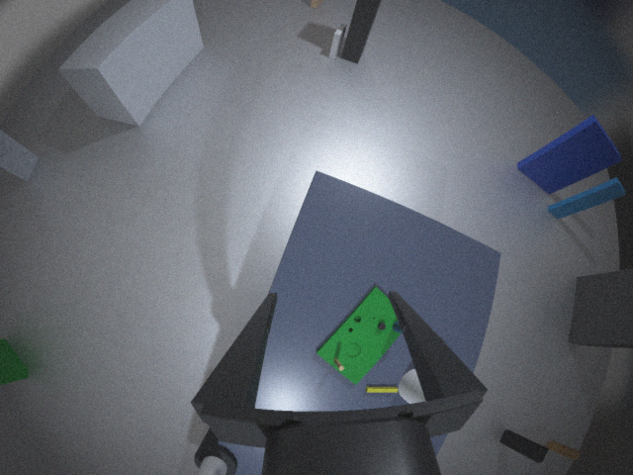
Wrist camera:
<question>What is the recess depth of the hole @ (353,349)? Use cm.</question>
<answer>0.3</answer>
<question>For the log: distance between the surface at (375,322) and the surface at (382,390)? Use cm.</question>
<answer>14.2</answer>
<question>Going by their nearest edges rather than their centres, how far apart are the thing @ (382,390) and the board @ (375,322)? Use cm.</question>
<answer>2.5</answer>
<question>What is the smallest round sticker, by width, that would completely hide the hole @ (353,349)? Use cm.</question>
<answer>2.9</answer>
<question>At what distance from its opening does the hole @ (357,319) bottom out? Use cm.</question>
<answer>0.8</answer>
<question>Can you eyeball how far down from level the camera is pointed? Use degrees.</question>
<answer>76</answer>
